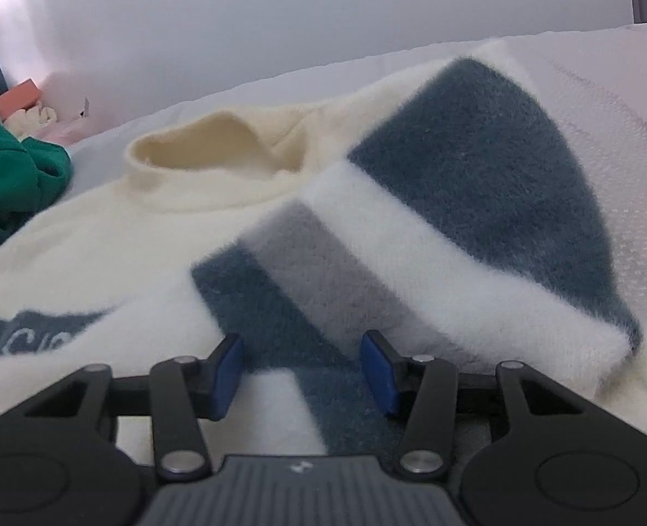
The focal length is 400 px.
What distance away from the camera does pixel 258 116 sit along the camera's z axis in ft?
0.913

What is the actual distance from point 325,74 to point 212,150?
10.64 inches

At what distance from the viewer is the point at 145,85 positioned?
4.641ft

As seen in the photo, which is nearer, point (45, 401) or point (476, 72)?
point (45, 401)

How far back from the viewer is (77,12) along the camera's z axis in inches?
47.37

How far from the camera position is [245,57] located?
1.340m

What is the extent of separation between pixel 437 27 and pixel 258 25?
2.117 ft

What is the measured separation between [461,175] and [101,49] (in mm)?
1737

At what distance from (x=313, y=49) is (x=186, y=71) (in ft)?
1.661

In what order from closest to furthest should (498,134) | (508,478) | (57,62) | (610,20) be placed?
(508,478) < (498,134) < (610,20) < (57,62)

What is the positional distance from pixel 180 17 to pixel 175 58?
0.550 ft

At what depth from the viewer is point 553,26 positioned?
44.88 inches

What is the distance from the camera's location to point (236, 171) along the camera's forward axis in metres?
0.293

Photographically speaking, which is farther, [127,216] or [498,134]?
[127,216]

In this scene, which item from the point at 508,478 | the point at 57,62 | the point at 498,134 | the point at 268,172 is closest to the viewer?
the point at 508,478

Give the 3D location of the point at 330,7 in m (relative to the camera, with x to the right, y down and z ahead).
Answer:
(0.035, -0.892, 1.213)

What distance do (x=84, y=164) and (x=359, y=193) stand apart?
520mm

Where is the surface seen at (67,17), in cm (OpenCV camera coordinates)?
(-107.5, -103.4, 121.4)

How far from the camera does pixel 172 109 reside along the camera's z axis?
604 millimetres

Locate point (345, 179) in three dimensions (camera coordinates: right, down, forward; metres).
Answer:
(0.010, -0.036, 0.170)

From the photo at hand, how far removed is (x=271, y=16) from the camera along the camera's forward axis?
1241 mm

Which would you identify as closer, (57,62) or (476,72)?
(476,72)

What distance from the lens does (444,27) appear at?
3.994ft
